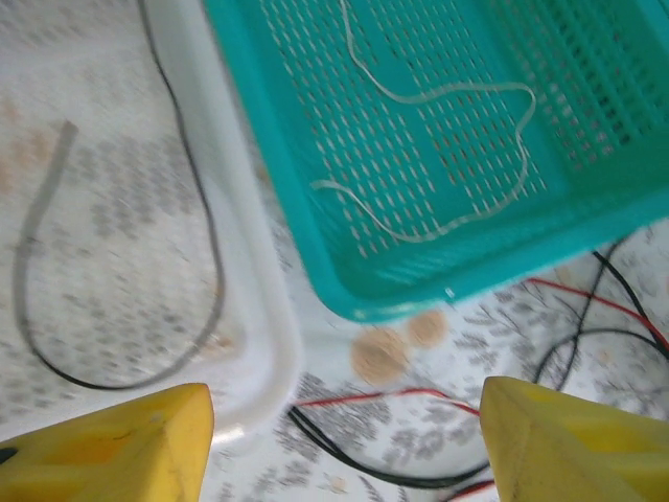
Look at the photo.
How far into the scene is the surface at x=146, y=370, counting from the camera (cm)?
28.3 cm
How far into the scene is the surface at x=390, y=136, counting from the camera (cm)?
33.4 cm
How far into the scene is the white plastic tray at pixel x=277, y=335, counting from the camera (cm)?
19.7 cm
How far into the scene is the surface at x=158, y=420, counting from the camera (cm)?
7.3 cm
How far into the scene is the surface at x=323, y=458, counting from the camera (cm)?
28.4 cm
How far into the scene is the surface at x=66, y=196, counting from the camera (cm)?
30.4 cm
